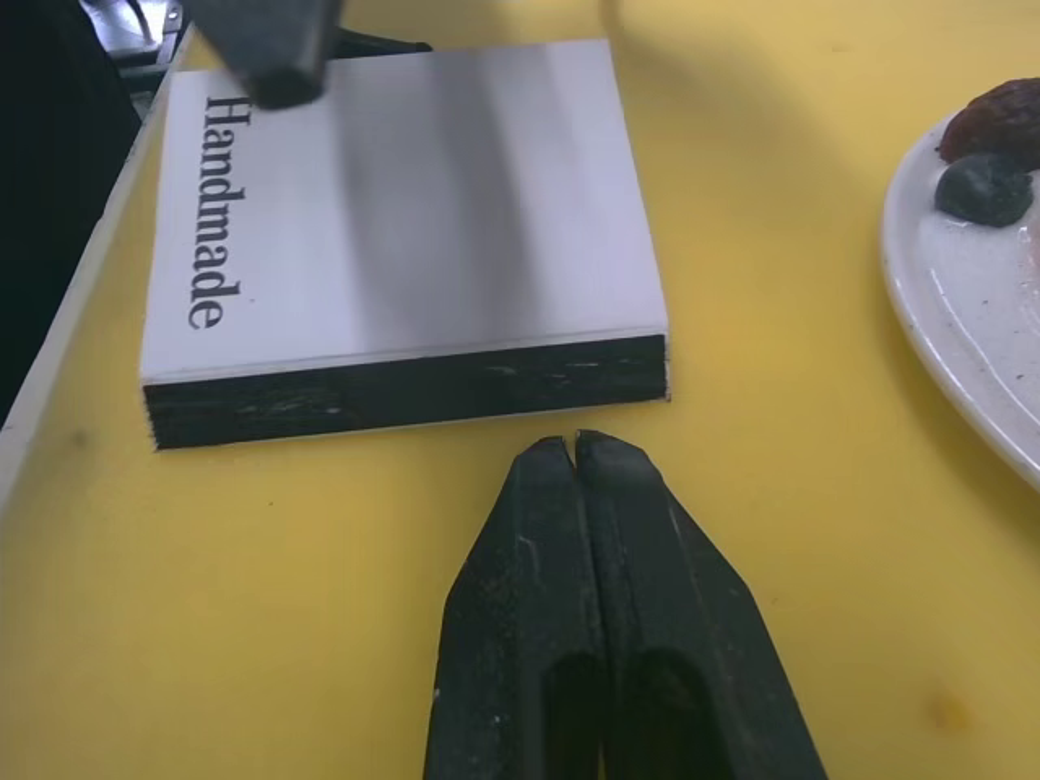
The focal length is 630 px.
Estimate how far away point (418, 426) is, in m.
0.10
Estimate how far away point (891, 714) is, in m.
0.08
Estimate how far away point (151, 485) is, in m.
0.10
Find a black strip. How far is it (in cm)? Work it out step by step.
Location: (446, 389)
Endpoints: (152, 418), (664, 367)
Apparent size = sqrt((664 - 152)^2 + (418 - 367)^2) = 515 px
Physical size: about 8.3 cm
Depth = focal length * physical size / apparent size = 630 * 8.3 / 515 = 10.2 cm
